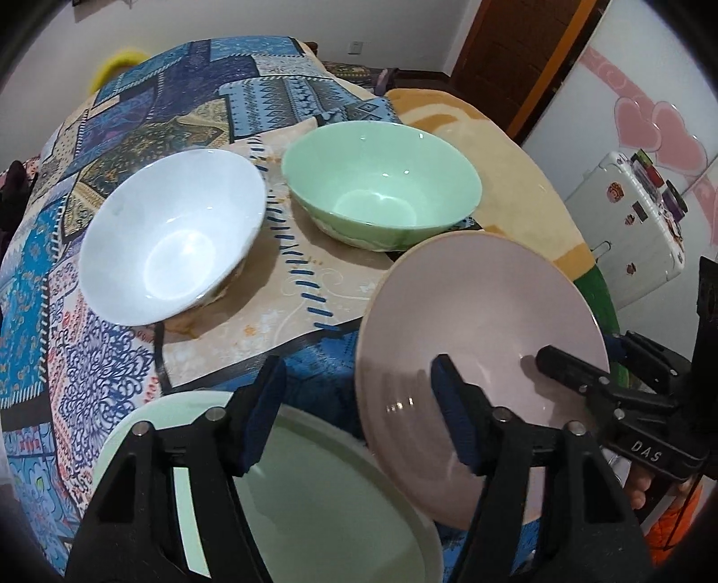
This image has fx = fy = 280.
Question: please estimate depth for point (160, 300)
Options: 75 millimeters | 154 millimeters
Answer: 154 millimeters

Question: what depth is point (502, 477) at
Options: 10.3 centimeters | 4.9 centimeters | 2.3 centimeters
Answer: 4.9 centimeters

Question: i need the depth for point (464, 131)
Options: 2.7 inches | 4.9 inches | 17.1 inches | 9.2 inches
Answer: 9.2 inches

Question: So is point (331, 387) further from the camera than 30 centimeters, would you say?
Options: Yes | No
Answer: No

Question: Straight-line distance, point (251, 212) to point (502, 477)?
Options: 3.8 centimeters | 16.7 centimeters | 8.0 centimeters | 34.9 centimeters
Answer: 16.7 centimeters

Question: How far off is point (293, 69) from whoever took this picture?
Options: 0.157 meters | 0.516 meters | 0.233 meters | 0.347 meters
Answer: 0.347 meters

